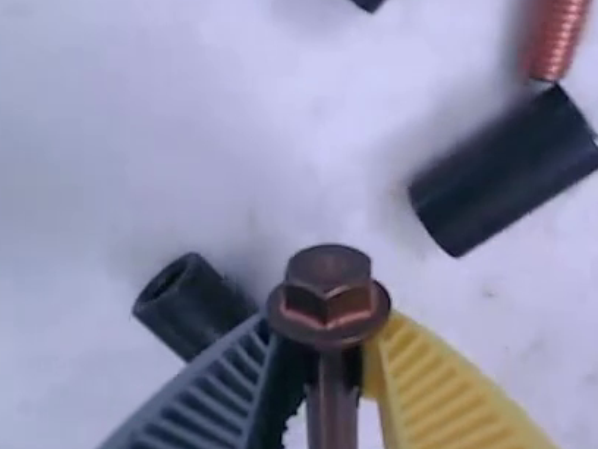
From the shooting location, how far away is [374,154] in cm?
13.0

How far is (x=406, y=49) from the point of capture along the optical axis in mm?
121

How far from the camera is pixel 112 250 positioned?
0.145m

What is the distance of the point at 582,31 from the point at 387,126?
39 mm

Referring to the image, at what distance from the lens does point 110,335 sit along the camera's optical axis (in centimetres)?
15.5

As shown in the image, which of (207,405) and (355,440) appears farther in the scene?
(355,440)

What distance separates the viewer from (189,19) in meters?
0.122

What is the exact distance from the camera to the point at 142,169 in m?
0.136

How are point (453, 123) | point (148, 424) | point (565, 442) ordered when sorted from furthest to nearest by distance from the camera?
point (565, 442), point (453, 123), point (148, 424)

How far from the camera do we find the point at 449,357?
0.109 m

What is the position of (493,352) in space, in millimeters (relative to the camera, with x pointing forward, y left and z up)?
(148, -44, -29)

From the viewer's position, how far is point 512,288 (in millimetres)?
140

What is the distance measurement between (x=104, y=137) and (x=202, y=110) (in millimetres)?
20

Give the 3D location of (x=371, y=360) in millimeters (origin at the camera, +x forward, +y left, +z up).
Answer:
(116, -13, -24)

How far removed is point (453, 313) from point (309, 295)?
0.046 m

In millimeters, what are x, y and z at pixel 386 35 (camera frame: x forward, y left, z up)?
(120, -16, 35)

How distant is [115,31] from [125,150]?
0.023 metres

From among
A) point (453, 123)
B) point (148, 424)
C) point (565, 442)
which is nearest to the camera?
point (148, 424)

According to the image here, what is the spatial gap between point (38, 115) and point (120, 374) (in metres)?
0.062

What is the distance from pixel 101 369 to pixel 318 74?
8.6 cm

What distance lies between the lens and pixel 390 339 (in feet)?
0.374

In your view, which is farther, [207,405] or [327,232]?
[327,232]

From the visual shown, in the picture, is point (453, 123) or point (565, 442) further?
point (565, 442)
